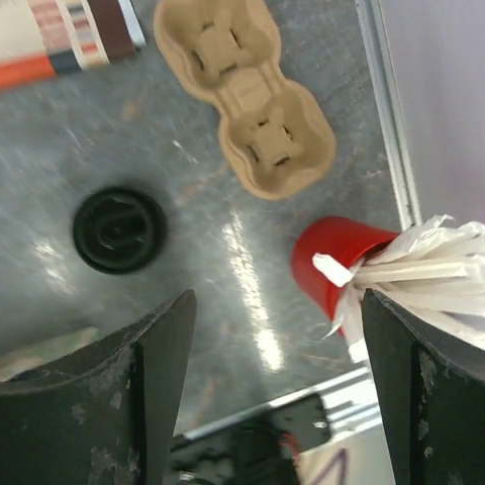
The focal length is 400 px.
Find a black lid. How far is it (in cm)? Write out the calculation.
Location: (119, 222)
Opposite edges: (73, 230), (165, 230)
Span in the image = 165 - 73 = 92 px
True span: about 8.4 cm
Distance = focal length * true span / span in the image = 400 * 8.4 / 92 = 36.5 cm
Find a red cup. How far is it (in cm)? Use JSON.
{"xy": [342, 237], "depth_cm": 36.6}
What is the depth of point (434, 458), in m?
0.080
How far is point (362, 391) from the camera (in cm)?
51.4
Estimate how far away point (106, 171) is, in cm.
40.8
